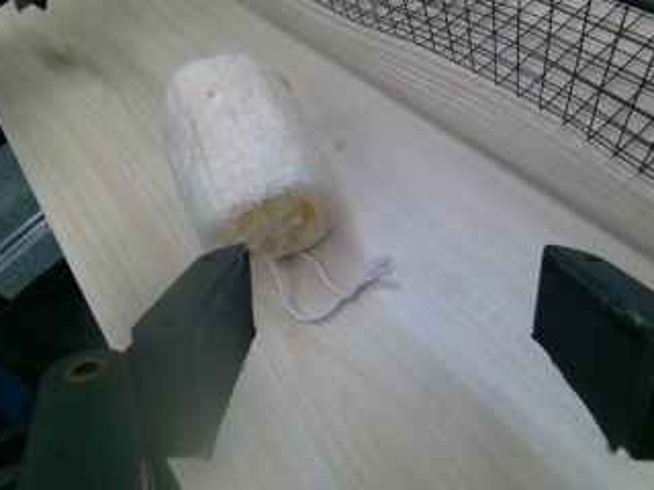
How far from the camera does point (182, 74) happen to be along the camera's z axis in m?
0.193

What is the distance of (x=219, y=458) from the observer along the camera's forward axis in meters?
0.180

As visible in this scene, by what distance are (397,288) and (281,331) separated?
54mm

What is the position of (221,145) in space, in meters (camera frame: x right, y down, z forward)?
(-0.040, -0.038, 0.174)

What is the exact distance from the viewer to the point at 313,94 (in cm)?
25.5

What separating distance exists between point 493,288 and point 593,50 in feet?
0.450

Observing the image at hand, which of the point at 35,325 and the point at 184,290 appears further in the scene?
the point at 35,325

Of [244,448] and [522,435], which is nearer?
[522,435]

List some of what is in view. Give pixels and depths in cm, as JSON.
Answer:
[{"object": "loofah sponge", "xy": [248, 156], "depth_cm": 17.0}]

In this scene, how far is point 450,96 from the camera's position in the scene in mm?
225

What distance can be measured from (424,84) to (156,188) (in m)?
0.161

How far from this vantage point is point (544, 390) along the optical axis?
0.153 meters

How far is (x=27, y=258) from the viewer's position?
1058mm

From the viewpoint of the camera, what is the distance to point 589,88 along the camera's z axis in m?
0.202

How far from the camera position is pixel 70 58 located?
0.357m

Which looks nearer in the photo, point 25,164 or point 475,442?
point 475,442

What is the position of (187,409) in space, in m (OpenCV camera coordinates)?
(-0.022, 0.026, 0.070)

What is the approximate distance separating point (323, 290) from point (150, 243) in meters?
0.105
